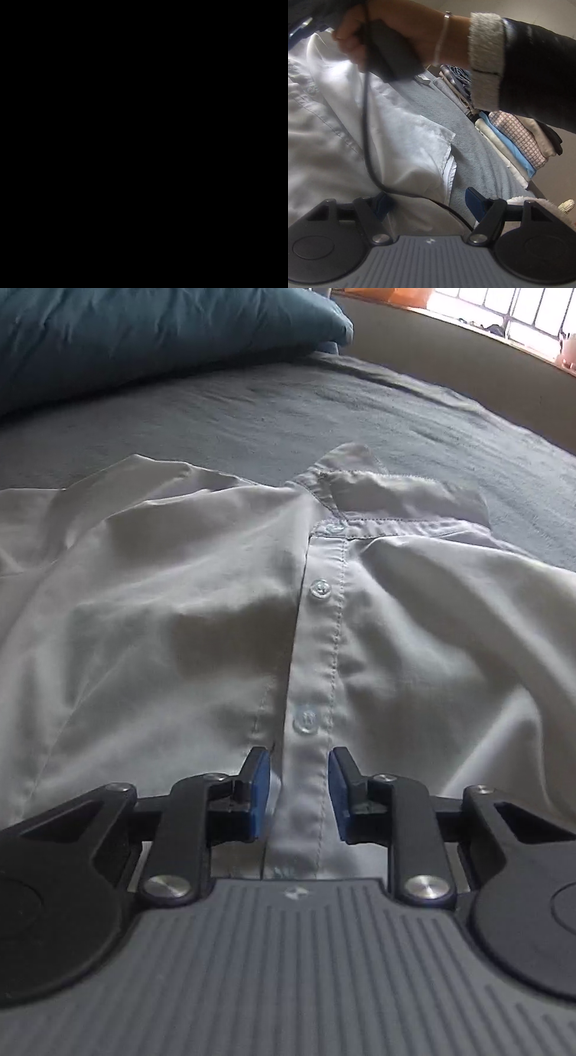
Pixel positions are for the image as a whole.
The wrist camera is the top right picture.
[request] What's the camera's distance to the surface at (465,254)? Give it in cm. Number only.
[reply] 5.0
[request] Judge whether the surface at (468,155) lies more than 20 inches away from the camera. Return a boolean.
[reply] false
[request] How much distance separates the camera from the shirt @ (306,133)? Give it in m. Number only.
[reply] 0.123
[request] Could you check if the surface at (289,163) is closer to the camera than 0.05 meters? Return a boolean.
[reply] false
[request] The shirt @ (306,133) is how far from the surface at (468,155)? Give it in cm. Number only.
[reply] 31.2
